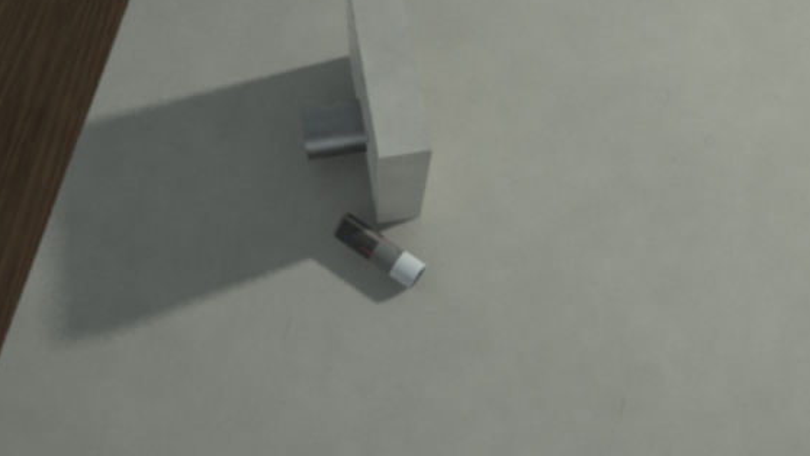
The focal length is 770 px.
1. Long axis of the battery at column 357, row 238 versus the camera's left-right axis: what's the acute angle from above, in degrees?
35
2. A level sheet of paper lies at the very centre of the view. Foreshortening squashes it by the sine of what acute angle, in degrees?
74
